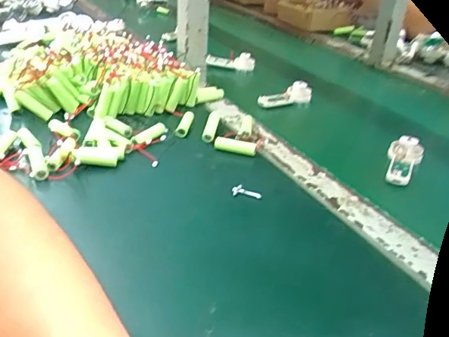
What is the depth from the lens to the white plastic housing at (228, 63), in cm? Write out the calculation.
Opposite edges: (205, 61), (255, 61)
Physical span across the view: about 9.7 cm
Span in the image = 255 - 205 = 50 px
Focal length: about 440 px
Depth = focal length * physical span / span in the image = 440 * 9.7 / 50 = 85.4 cm
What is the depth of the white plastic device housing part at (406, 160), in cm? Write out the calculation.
Opposite edges: (404, 135), (404, 186)
Physical span across the view: about 6.1 cm
Span in the image = 186 - 135 = 51 px
Depth = focal length * physical span / span in the image = 440 * 6.1 / 51 = 52.6 cm
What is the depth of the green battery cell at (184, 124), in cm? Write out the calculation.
Opposite edges: (192, 111), (178, 137)
Physical span across the view: about 3.8 cm
Span in the image = sqrt((192 - 178)^2 + (137 - 111)^2) = 30 px
Depth = focal length * physical span / span in the image = 440 * 3.8 / 30 = 55.7 cm
